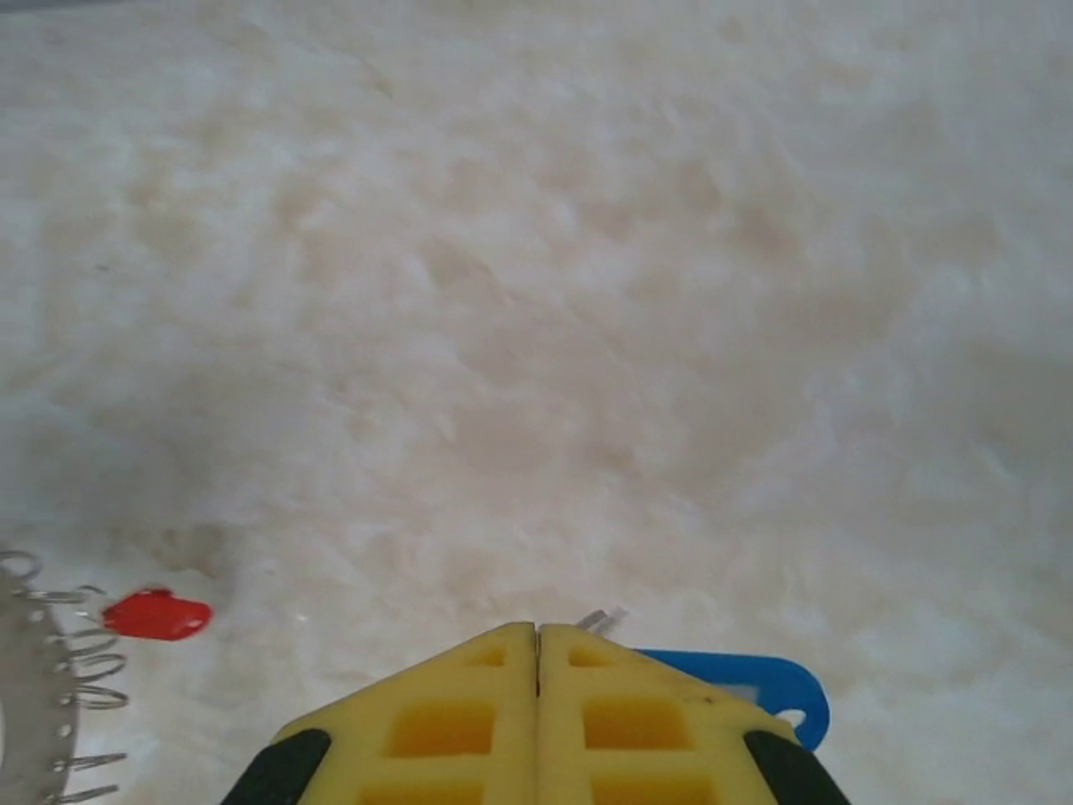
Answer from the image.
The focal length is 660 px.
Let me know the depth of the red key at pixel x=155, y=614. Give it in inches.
12.0 in
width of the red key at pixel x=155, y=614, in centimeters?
2.3 cm
